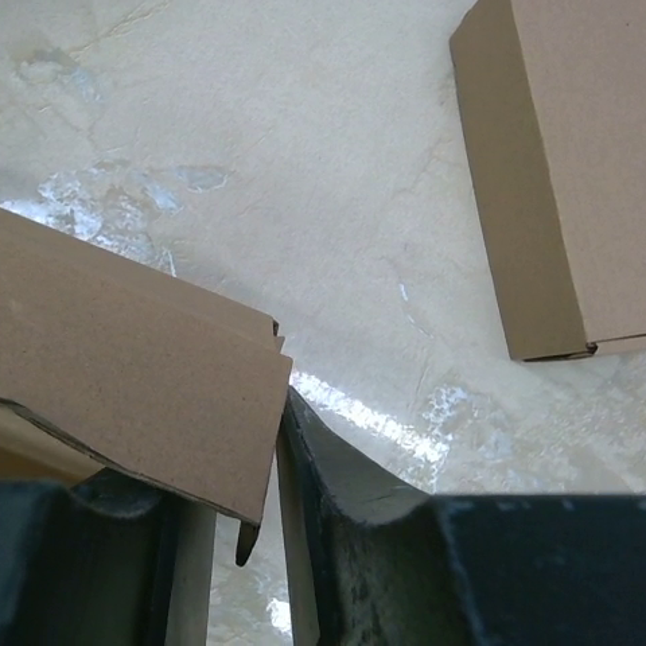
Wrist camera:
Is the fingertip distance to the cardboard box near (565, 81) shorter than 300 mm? yes
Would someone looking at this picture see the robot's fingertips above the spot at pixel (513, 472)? yes
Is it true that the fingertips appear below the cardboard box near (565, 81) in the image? yes
